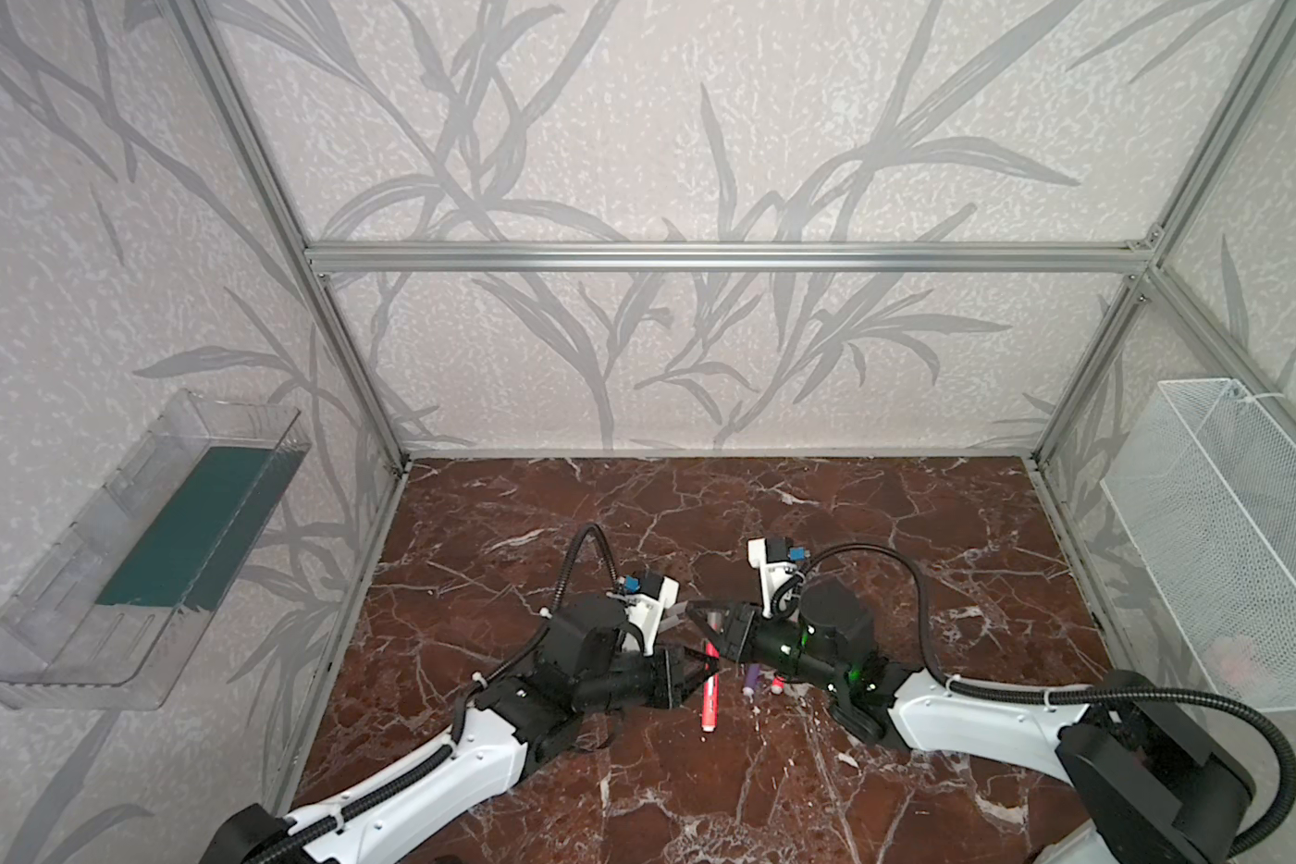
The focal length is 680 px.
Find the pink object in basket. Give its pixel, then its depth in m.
(1233, 667), 0.741 m
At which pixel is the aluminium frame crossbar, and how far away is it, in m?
(328, 260), 0.953 m
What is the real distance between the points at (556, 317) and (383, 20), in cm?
41.0
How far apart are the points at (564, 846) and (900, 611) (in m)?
0.573
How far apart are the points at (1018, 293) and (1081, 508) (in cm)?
40.5
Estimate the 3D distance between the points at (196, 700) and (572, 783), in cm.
44.7
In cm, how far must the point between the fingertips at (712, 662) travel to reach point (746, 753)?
17.5
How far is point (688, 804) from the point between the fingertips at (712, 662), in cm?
19.8
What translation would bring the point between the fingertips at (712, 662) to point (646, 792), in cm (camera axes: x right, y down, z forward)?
-8.2, 17.8, 6.5
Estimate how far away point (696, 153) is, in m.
0.880
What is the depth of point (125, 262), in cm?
68.7
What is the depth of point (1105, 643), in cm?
101.8
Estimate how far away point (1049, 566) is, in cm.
108.6
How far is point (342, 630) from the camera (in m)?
1.059
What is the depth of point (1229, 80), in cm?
81.4
